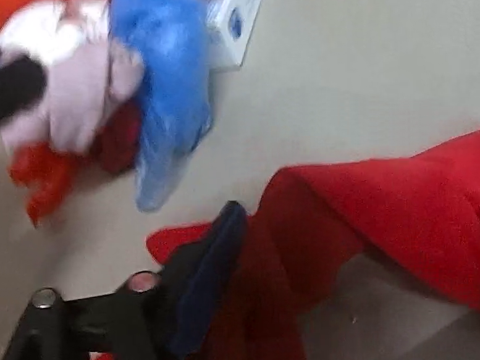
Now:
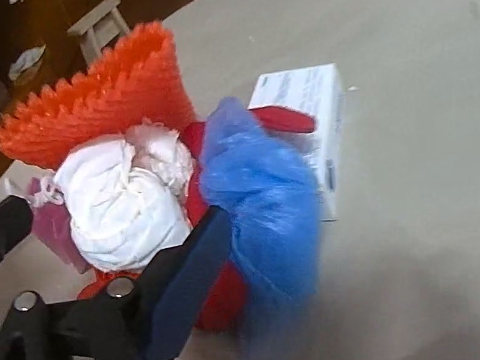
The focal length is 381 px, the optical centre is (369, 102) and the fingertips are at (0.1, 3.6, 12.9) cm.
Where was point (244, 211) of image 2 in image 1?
[135, 35]
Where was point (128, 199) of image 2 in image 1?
[53, 43]
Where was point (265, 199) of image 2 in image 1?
[152, 19]
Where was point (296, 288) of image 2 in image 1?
[179, 106]
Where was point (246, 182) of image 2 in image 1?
[137, 5]
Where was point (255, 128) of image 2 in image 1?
out of view
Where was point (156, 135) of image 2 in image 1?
out of view
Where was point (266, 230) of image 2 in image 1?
[151, 49]
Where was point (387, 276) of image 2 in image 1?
[280, 113]
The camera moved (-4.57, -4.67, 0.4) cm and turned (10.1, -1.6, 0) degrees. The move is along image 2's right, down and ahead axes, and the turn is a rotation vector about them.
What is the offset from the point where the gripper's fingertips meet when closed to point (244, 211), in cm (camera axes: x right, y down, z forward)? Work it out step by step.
Match in image 1: (135, 35)
Lens distortion: too large to triangulate
Depth by eye ≈ 13.8 cm
Right of the camera ≈ -4.9 cm
Down from the camera ≈ 4.2 cm
Offset = (right, down, depth) - fingertips = (-4.9, 4.2, 13.8) - (0.1, 3.6, 12.9) = (-5.0, 0.6, 0.9) cm
Is that point where the fingertips would close? maybe
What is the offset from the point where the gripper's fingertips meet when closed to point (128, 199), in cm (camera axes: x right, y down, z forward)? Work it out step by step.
Match in image 1: (53, 43)
Lens distortion: too large to triangulate
Depth by eye ≈ 13.9 cm
Right of the camera ≈ -10.6 cm
Down from the camera ≈ 4.2 cm
Offset = (right, down, depth) - fingertips = (-10.6, 4.2, 13.9) - (0.1, 3.6, 12.9) = (-10.7, 0.6, 1.0) cm
Is that point where the fingertips would close? no
